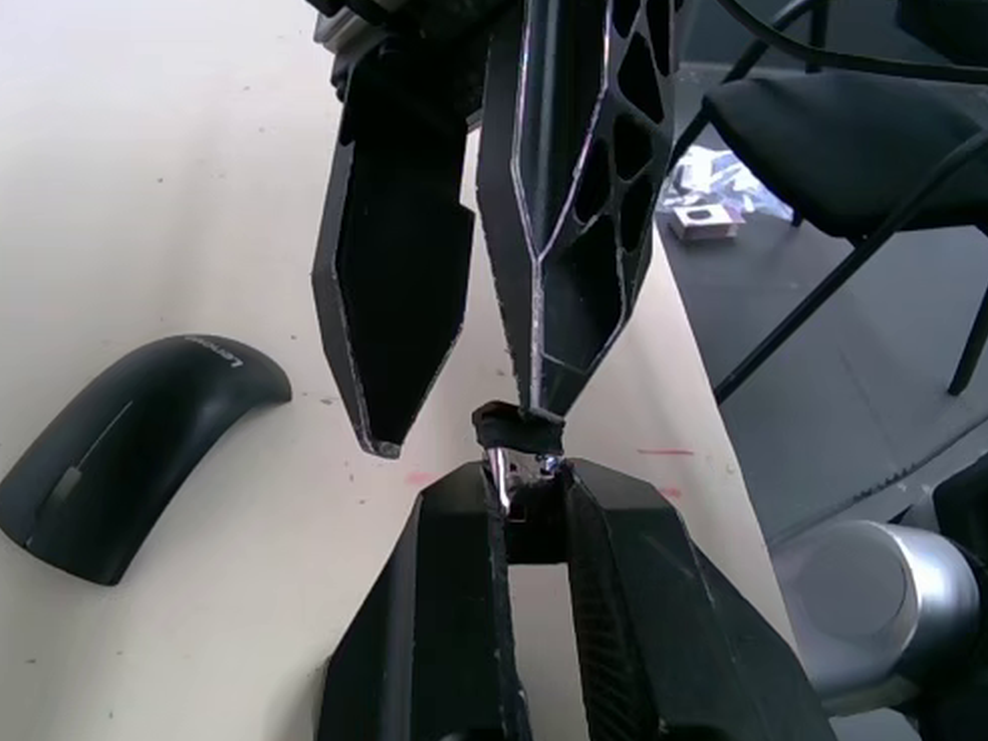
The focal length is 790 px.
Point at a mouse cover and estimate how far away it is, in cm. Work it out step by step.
Location: (133, 450)
Endpoints: (34, 555), (235, 342)
Size in the image = √((235 − 34)² + (555 − 342)²) = 293 px
True size ≈ 9.9 cm
Distance = focal length × true size ÷ size in the image = 790 × 9.9 ÷ 293 = 26.7 cm
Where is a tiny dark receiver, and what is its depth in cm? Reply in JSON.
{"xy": [511, 450], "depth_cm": 9.5}
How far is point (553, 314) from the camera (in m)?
0.096
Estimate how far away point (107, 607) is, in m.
0.243
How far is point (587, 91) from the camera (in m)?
0.098
